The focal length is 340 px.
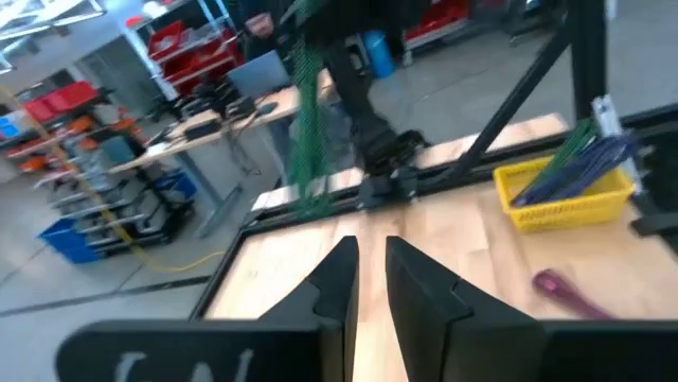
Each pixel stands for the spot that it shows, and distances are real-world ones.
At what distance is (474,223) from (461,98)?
2.650 m

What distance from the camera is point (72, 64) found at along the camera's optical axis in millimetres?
3993

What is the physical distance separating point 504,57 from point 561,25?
323.5cm

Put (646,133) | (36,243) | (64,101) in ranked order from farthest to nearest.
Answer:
(36,243) > (64,101) > (646,133)

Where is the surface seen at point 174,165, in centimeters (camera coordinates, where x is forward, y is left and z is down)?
(368.6, 180.8, -31.5)

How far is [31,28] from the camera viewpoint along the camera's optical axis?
3.757 meters

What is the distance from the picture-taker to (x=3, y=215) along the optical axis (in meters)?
4.957

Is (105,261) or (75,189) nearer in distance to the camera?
(75,189)

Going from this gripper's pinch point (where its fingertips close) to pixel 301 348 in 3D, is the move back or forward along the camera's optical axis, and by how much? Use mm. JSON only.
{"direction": "back", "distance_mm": 74}

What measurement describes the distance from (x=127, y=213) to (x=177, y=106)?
103.3cm

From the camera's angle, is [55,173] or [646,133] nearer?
[646,133]

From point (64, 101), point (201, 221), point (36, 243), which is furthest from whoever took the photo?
point (36, 243)

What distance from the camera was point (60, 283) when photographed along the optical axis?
10.823 ft

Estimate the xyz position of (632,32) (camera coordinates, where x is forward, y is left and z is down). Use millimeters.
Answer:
(2606, -2232, -1239)

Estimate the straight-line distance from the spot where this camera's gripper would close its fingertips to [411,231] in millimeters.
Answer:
527

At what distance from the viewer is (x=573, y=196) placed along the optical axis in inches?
18.98

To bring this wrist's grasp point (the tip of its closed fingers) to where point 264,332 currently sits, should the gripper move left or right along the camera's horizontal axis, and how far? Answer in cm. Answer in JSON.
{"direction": "left", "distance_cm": 1.8}

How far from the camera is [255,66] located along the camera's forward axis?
7.668 feet

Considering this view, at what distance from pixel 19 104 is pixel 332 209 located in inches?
119.23

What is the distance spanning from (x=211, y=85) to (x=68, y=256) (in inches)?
103.29

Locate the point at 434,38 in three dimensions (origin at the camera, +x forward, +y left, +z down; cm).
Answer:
(424.1, -115.5, -192.8)

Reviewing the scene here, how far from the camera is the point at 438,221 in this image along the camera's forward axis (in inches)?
24.28

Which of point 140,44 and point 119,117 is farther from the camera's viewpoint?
point 140,44

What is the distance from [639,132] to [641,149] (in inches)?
1.18

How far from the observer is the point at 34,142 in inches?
107.15

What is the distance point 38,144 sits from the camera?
272.0 cm

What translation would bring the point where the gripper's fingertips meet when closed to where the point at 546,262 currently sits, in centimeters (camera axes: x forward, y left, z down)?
(35.6, -26.9, 7.4)
